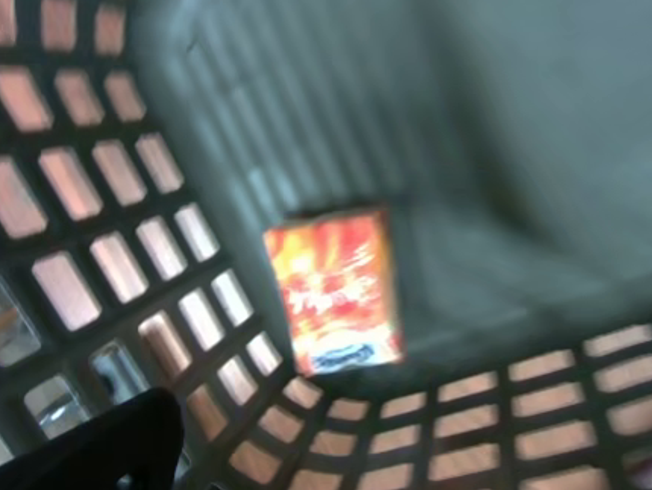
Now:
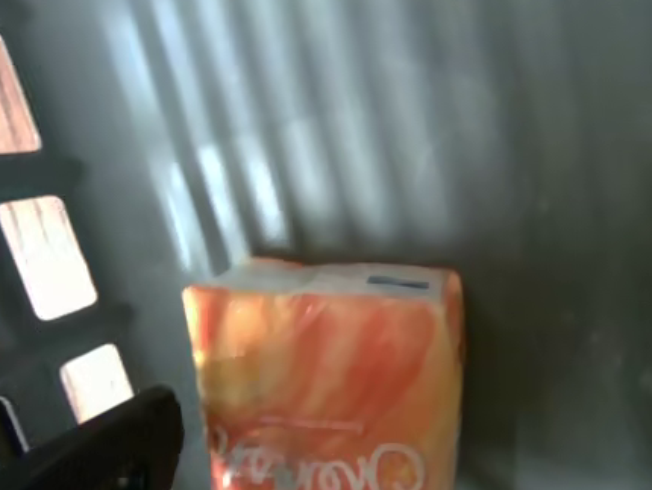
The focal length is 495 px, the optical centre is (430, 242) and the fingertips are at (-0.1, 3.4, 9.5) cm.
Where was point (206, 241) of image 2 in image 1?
[260, 218]
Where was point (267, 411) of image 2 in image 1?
[311, 273]
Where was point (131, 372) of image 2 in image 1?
[239, 283]
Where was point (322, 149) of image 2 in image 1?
[310, 163]
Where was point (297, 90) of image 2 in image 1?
[294, 138]
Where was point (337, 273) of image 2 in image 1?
[328, 214]
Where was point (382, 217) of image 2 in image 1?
[344, 190]
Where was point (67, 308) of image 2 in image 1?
[207, 256]
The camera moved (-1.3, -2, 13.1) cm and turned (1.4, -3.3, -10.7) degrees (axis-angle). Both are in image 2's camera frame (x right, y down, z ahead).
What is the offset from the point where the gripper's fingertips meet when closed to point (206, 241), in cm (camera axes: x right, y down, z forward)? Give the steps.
In image 1: (260, 218)
Lens distortion: small
Without the rotation = (260, 218) rotated by (-1.4, 3.3, 10.7) degrees = (297, 202)
Parallax in x = 297 - 206 = 91 px
Pixels from centre = 297 - 430 = -133 px
Depth = (focal length · move right - pixels from centre · move ahead) / parallax = (495 · (-1.3) - (-133) · 13.1) / 91 = (-643.5 - (-1742.3)) / 91 = 1098.8 / 91 = 12.1 cm
Right of the camera = (x - centre x) · depth / focal length = (206 - 430) · 12.1 / 495 = -5.5 cm
Down from the camera = (y - centre y) · depth / focal length = (241 - 242) · 12.1 / 495 = 0.0 cm
From the fingertips = (right, down, depth) - fingertips = (-5.5, 0.0, 12.1) - (-0.1, 3.4, 9.5) = (-5.4, -3.4, 2.6) cm
Between the fingers? no
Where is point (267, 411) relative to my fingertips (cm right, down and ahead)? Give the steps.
In image 1: (311, 273)
Lens distortion: small
Without the rotation = (311, 273) rotated by (-1.4, 3.3, 10.7) degrees = (336, 265)
Parallax in y = 265 - 411 = -146 px
Pixels from centre = 265 - 242 = 23 px
Depth = (focal length · move down - pixels from centre · move ahead) / parallax = (495 · (-2) - 23 · 13.1) / (-146) = (-990 - 301.3) / (-146) = -1291.3 / (-146) = 8.8 cm
Right of the camera = (x - centre x) · depth / focal length = (267 - 430) · 8.8 / 495 = -2.9 cm
Down from the camera = (y - centre y) · depth / focal length = (411 - 242) · 8.8 / 495 = 3.0 cm
From the fingertips = (right, down, depth) - fingertips = (-2.9, 3.0, 8.8) - (-0.1, 3.4, 9.5) = (-2.8, -0.4, -0.7) cm
Between the fingers? maybe
